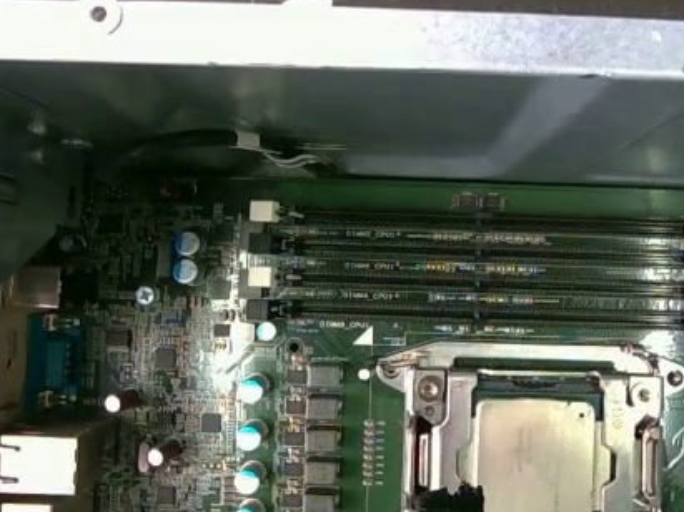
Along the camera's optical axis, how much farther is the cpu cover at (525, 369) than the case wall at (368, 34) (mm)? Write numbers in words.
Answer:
one hundred forty-one millimetres
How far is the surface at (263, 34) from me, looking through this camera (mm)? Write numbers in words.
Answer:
seventy-three millimetres
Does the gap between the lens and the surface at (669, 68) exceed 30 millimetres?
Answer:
yes
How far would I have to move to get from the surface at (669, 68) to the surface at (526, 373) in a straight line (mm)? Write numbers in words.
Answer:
one hundred fifty-three millimetres
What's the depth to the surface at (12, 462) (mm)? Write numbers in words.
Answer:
one hundred ninety-eight millimetres
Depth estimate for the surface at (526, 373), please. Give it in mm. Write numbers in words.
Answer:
two hundred nine millimetres
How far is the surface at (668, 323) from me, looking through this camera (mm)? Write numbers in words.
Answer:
two hundred nine millimetres
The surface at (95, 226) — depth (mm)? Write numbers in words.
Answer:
two hundred twenty-eight millimetres
